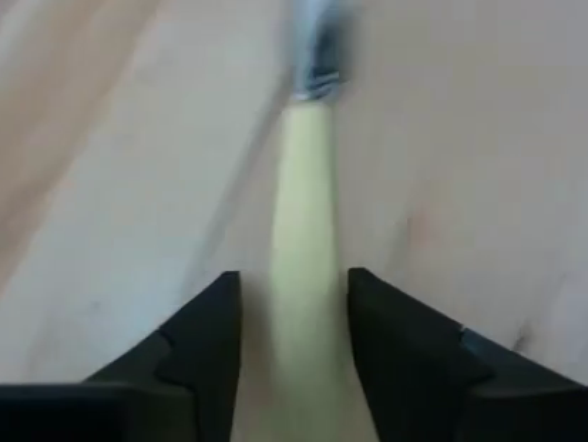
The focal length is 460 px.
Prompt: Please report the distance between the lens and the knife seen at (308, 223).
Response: Depth: 9.8 cm.

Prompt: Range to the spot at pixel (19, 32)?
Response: Roughly 11.3 cm from the viewpoint.

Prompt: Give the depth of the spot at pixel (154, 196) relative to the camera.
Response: That's 9.9 cm.

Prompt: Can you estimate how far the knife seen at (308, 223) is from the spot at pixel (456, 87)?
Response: ~4.4 cm

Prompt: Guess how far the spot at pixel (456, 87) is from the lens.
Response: Approximately 10.3 cm.

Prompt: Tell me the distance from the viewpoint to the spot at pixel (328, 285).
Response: That's 9.5 cm.

